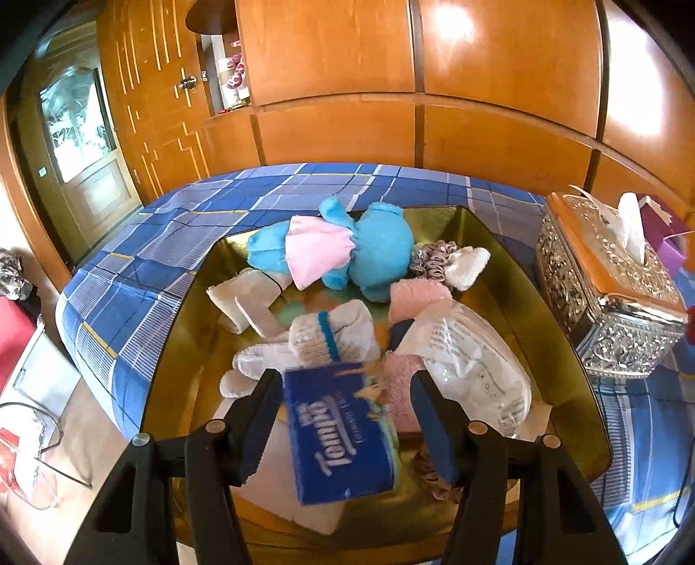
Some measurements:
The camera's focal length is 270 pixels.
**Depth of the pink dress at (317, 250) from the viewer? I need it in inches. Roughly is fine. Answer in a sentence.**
I'd say 9 inches.

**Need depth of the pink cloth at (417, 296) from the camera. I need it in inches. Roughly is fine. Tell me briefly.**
Roughly 8 inches.

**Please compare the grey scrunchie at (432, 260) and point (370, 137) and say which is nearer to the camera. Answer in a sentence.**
It's the grey scrunchie at (432, 260).

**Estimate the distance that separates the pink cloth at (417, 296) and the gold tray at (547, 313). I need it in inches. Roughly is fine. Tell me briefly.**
Somewhere around 4 inches.

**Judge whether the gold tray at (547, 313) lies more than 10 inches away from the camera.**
no

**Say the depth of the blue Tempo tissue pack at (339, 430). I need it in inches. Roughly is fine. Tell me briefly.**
Approximately 5 inches.

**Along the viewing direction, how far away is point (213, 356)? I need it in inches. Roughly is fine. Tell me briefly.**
9 inches.

